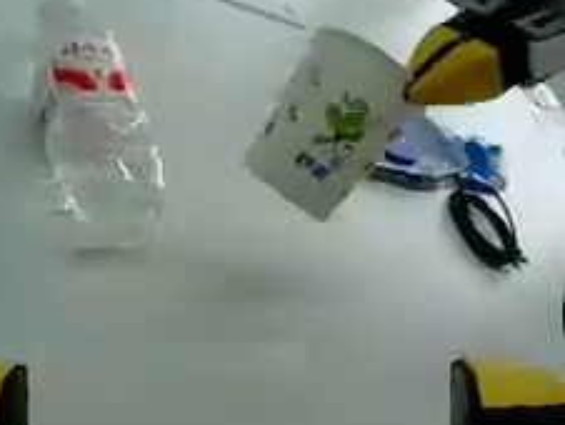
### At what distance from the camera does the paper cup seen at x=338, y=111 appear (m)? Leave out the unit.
0.25

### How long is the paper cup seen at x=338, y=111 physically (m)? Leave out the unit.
0.09

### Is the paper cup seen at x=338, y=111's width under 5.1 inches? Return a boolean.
true

